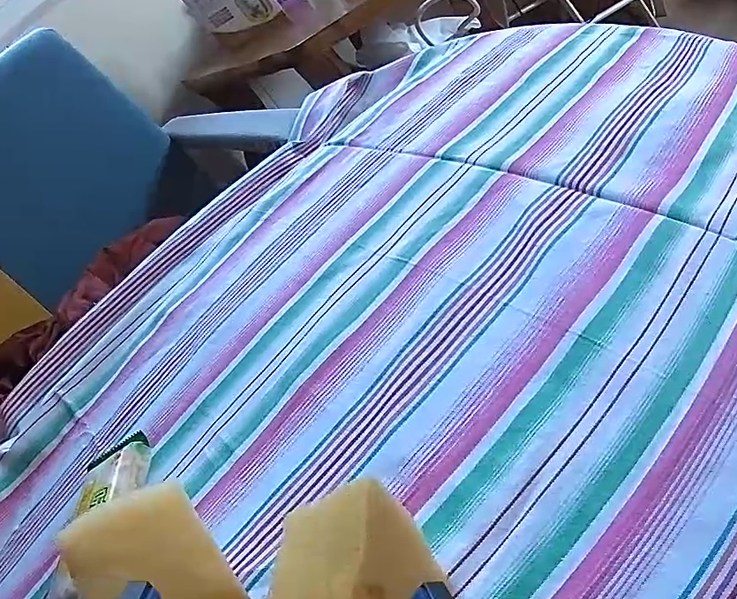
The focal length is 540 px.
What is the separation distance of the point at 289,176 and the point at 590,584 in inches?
16.80

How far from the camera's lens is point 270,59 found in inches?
33.33

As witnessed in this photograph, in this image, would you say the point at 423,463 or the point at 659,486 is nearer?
the point at 659,486

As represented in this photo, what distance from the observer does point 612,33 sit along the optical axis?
44.4 cm

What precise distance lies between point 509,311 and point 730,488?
0.459ft

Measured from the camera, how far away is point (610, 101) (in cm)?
36.5

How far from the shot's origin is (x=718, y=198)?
259mm

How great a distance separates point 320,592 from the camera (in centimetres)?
13.2

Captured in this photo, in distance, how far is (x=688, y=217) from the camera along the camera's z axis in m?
0.26

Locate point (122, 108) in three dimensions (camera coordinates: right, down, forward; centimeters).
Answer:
(-41.5, -36.8, 86.9)

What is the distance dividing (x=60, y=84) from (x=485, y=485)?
96.7 cm

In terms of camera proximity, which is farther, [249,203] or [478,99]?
[249,203]

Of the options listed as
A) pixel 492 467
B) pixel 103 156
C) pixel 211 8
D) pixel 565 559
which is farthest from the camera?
pixel 211 8

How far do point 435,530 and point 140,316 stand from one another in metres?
0.34

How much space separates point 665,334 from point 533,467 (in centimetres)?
8.8

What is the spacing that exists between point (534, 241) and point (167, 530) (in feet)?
0.78

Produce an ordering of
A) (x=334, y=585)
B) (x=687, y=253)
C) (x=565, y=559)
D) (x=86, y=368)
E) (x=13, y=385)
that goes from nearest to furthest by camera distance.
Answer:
(x=334, y=585)
(x=565, y=559)
(x=687, y=253)
(x=86, y=368)
(x=13, y=385)

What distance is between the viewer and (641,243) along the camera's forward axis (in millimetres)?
262

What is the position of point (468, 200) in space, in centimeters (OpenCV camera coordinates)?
(6.6, -6.7, 35.1)

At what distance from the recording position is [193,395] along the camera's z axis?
0.34 meters

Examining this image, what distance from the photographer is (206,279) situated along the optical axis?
0.44 meters

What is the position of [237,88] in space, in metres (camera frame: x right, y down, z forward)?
(-0.284, -0.518, 1.207)

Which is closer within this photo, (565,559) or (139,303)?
(565,559)
